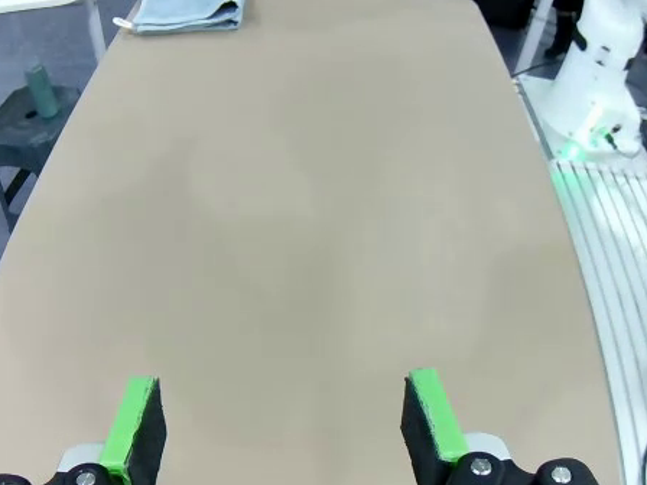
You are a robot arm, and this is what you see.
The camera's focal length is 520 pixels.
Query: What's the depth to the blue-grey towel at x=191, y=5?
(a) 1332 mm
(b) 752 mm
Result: b
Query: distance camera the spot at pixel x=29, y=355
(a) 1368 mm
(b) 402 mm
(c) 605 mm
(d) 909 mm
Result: b
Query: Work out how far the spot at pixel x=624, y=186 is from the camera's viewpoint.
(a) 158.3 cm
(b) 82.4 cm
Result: b
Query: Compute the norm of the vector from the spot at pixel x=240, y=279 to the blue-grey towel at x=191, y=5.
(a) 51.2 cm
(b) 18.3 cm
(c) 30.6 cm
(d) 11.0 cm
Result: a
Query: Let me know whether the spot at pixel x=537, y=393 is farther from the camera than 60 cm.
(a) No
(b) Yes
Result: a
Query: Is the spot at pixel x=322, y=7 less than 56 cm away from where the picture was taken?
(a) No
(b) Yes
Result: a
